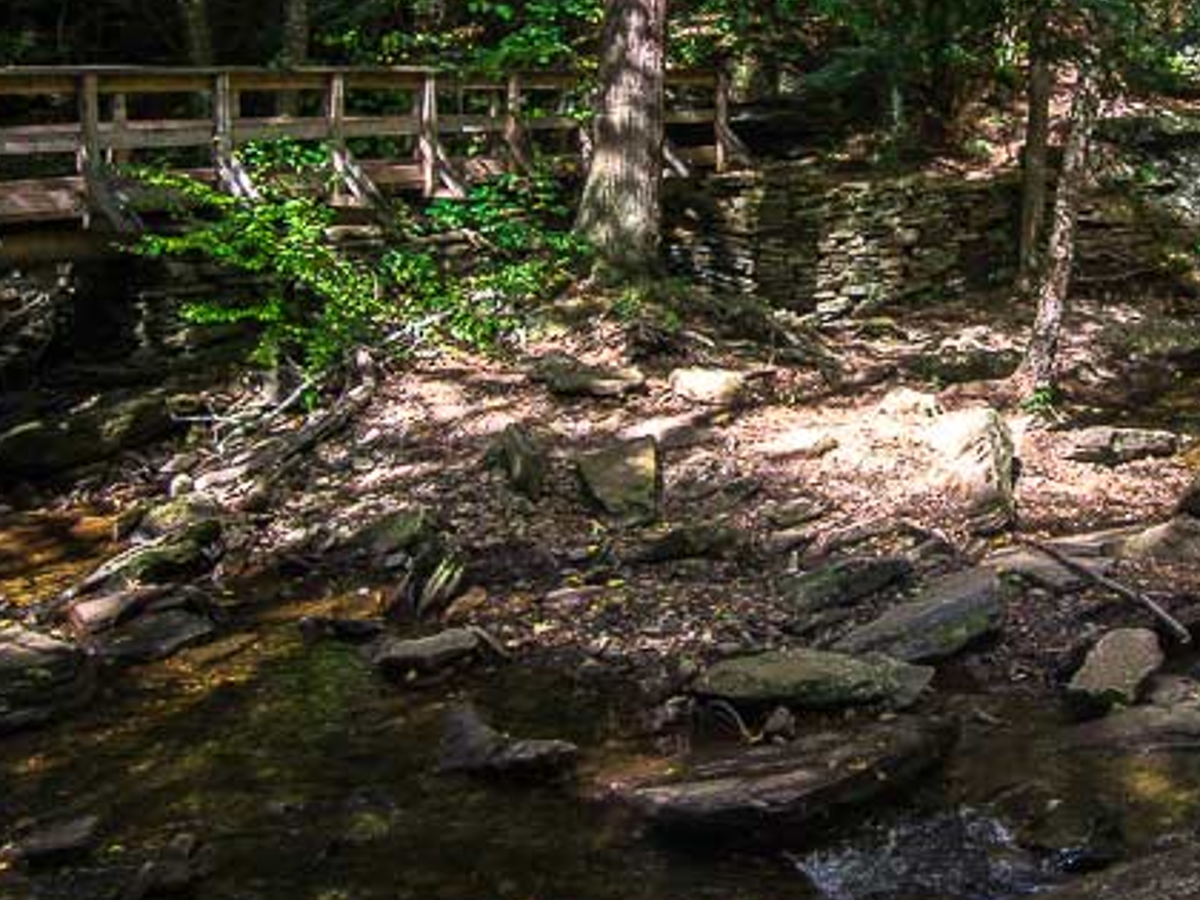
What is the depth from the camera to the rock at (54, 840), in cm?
493.0
